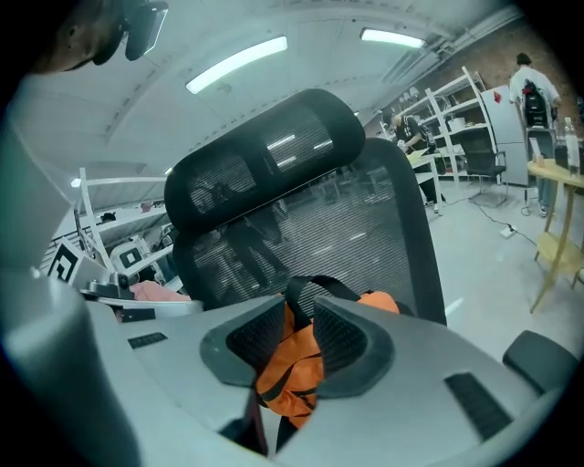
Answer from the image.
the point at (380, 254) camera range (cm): 23
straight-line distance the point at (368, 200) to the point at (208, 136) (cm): 372
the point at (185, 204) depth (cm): 21
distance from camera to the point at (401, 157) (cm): 21
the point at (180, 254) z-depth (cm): 25
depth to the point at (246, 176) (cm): 24
